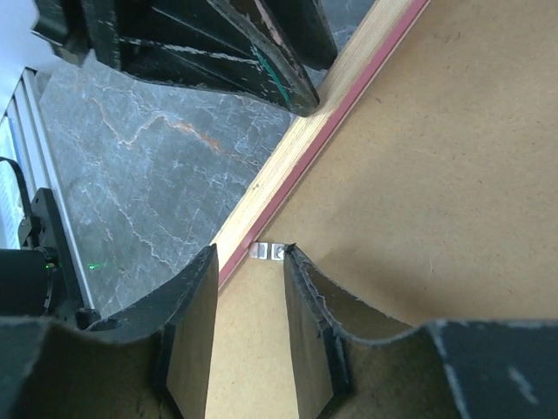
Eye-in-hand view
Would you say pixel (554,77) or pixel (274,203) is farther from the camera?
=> Pixel (274,203).
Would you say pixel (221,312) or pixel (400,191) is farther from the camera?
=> Pixel (221,312).
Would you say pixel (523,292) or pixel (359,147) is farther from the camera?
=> Pixel (359,147).
